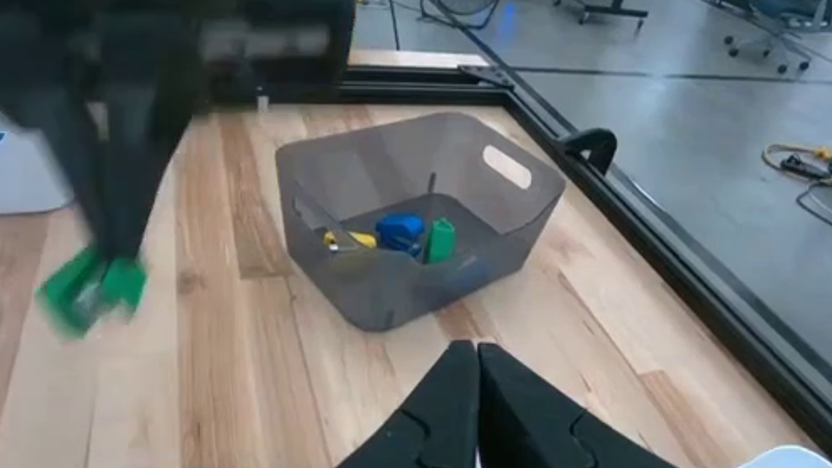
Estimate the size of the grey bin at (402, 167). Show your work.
Real size ≈ 21.7 cm
Edges: (287, 247), (561, 192)
Size in the image = √((561 − 287)² + (247 − 192)²) = 279 px
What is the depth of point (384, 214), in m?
0.489
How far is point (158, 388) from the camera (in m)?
0.322
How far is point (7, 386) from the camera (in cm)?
30.6
